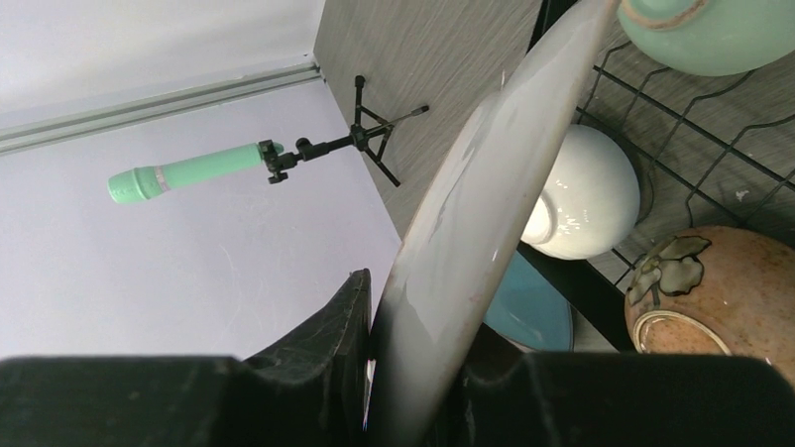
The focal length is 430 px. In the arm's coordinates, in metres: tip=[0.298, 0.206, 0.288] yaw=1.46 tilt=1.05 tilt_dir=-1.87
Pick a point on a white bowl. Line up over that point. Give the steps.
White bowl: pixel (584, 217)
Where the gripper would land: (777, 127)
Offset right in the picture ~ -0.064 m
Offset up in the picture ~ -0.090 m
Picture right, in the arm's axes = (cos(yaw), sin(yaw)) = (cos(1.46), sin(1.46)) = (0.111, 0.994)
Picture up, in the arm's axes = (-sin(yaw), cos(yaw)) = (-0.994, 0.111)
Move = offset right * picture right + offset up * picture up = -0.064 * (0.111, 0.994) + (-0.090) * (-0.994, 0.111) = (0.082, -0.074) m
Target = tip + move = (0.298, 0.206) + (0.082, -0.074) = (0.380, 0.132) m
Distance to move = sqrt(0.082**2 + (-0.074)**2) = 0.110 m
Lined up before the move (within 0.02 m)? 0.110 >= 0.02, so no
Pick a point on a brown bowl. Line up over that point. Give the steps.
Brown bowl: pixel (727, 292)
Where the gripper would land: (777, 127)
Offset right in the picture ~ 0.040 m, ignoring height (the point only appears left of the landing spot because of the viewpoint)
Offset up in the picture ~ -0.076 m
Picture right, in the arm's axes = (cos(yaw), sin(yaw)) = (cos(1.46), sin(1.46)) = (0.111, 0.994)
Picture up, in the arm's axes = (-sin(yaw), cos(yaw)) = (-0.994, 0.111)
Move = offset right * picture right + offset up * picture up = 0.040 * (0.111, 0.994) + (-0.076) * (-0.994, 0.111) = (0.080, 0.031) m
Target = tip + move = (0.298, 0.206) + (0.080, 0.031) = (0.378, 0.237) m
Distance to move = sqrt(0.080**2 + 0.031**2) = 0.086 m
Lined up before the move (within 0.02 m)? 0.086 >= 0.02, so no
